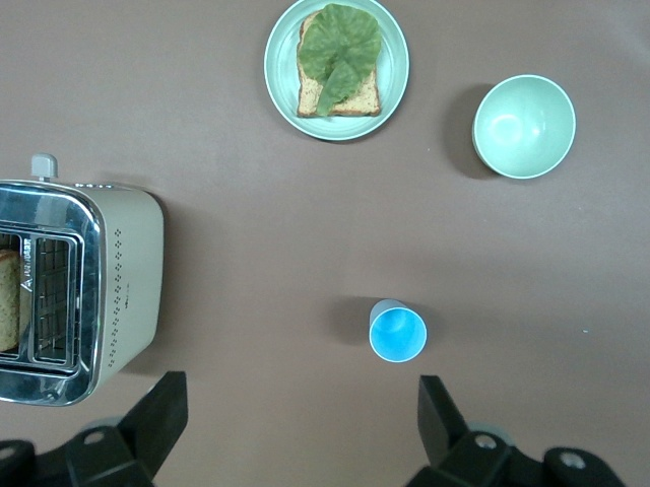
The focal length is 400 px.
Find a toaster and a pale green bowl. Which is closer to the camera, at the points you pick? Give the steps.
Toaster: at (82, 244), depth ≈ 41.4 cm
Pale green bowl: at (524, 121), depth ≈ 55.8 cm
Depths: 41.4 < 55.8
Closer: toaster
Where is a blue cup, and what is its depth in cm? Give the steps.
Position in the image: (398, 330)
Edges: (398, 301), (398, 361)
Span in the image = 361 - 301 = 60 px
Real span ≈ 8.2 cm
Depth = focal length × real span / span in the image = 400 × 8.2 / 60 = 54.7 cm
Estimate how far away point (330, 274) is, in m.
0.60
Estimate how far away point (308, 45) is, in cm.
53.4
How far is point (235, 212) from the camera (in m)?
0.59
